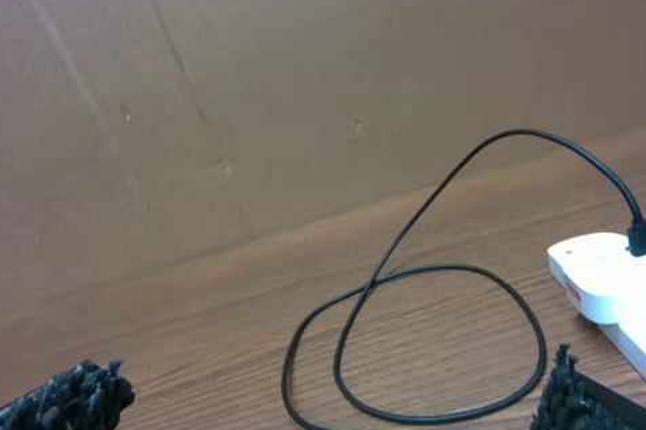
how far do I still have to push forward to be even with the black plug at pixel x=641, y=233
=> 167 mm
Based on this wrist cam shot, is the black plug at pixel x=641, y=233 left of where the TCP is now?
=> nope
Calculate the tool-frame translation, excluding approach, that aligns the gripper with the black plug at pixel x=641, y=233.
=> 185 mm to the right; 42 mm down
